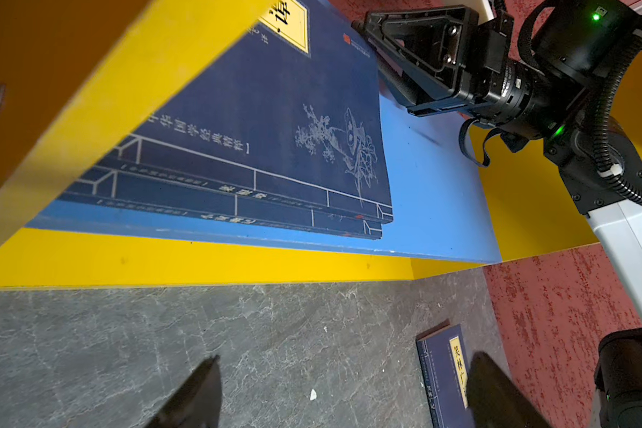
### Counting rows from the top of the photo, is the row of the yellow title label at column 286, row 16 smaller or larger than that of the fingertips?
The row number is smaller for the yellow title label at column 286, row 16.

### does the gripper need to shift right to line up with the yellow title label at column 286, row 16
No

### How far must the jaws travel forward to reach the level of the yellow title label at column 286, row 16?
Roughly 0.164 meters ahead of the tips.

